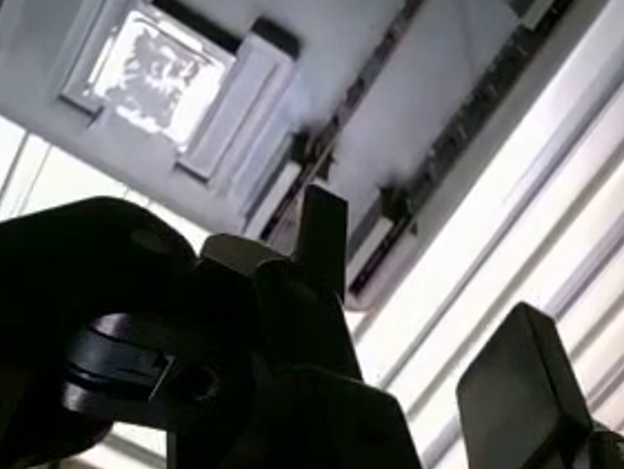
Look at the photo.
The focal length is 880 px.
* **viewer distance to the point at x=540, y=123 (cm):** 30.6
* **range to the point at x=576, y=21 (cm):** 28.8
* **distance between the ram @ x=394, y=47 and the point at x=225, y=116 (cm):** 6.0
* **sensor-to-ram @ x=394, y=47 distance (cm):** 29.2
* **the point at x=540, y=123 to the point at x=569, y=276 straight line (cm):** 6.2
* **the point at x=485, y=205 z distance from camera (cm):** 32.0
